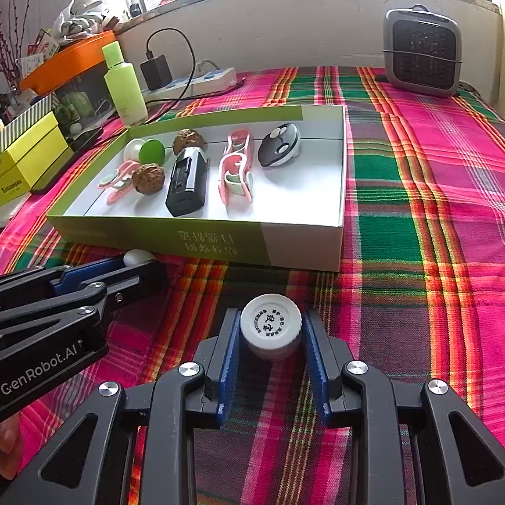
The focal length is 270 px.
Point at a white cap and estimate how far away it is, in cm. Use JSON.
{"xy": [270, 322], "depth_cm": 11.2}
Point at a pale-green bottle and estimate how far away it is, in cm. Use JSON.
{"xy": [124, 87], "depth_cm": 32.4}
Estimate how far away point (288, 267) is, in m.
0.151
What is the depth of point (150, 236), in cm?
15.7
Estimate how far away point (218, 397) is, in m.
0.071
